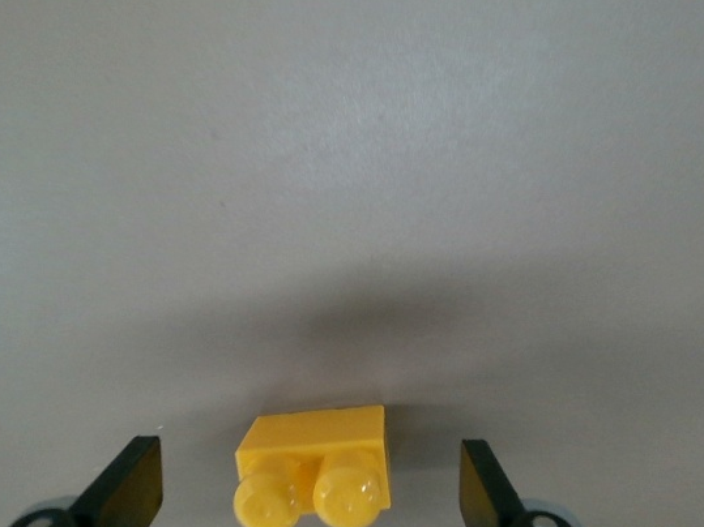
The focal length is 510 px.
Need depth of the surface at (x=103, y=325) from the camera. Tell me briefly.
24.2 centimetres or so.
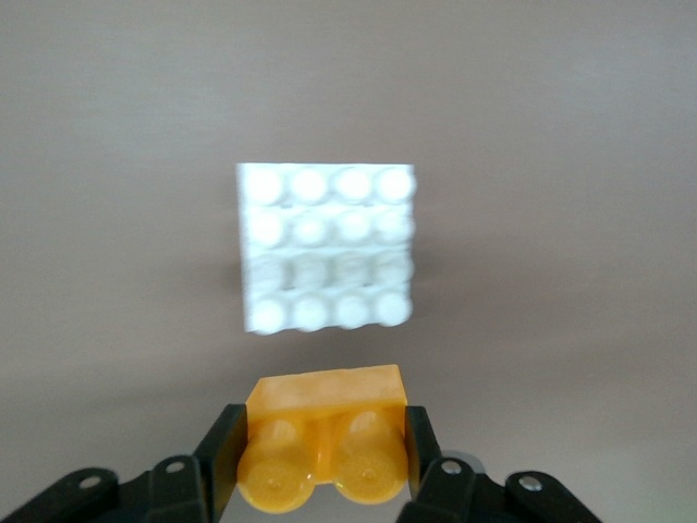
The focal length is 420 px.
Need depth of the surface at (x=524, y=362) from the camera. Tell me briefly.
39.2 centimetres or so.
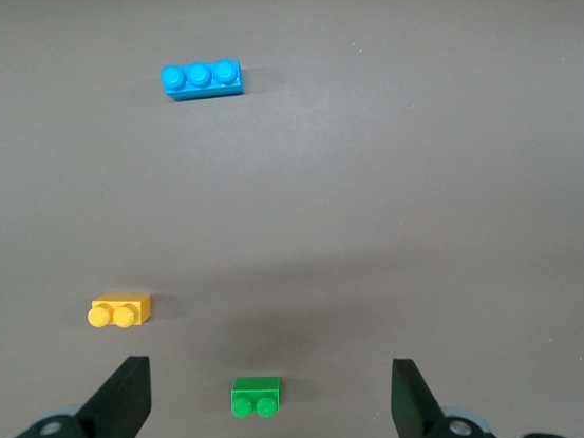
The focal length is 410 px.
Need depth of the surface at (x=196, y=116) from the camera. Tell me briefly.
54.2 centimetres or so.
